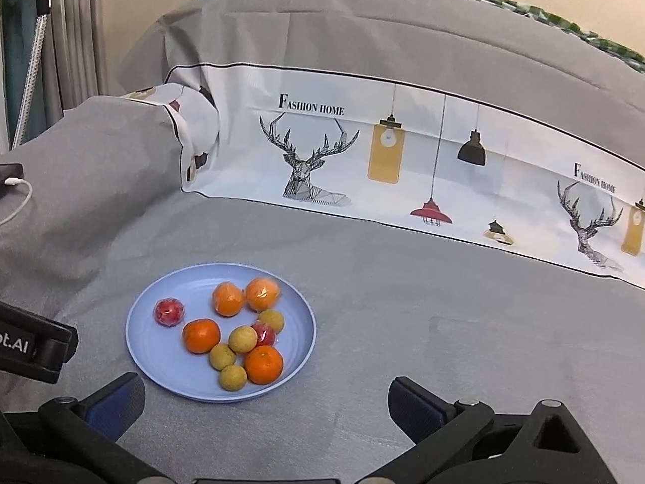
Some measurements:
If you stood in front of the camera looking at it, would the blue plate @ (158,351) be on your left?
no
If someone blew on the blue plate @ (158,351) from the side facing the middle of the photo, which way would it drift in the image, right or left?
left
To tow the yellow-brown round fruit @ (222,357) toward the nearer side edge of the picture, do you pull it left?
yes
